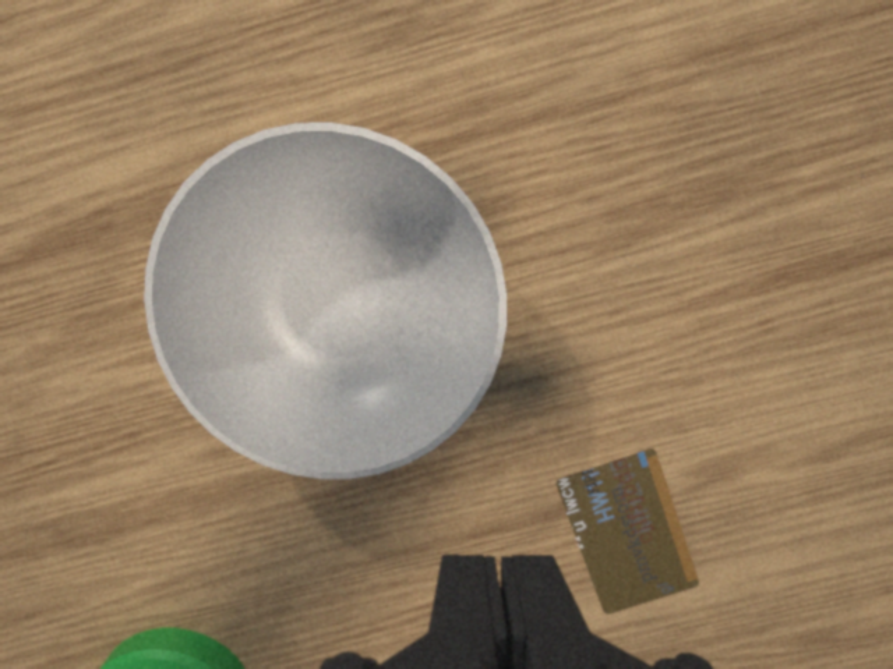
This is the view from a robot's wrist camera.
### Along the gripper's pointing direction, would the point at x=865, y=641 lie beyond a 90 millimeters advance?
yes

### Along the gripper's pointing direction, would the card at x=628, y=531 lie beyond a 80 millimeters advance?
yes

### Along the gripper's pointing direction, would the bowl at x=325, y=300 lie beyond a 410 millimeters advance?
no

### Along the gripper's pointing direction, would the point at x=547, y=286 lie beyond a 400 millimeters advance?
no

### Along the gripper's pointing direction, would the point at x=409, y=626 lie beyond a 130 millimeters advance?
yes

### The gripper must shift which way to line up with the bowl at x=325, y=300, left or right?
Pretty sure it's left.

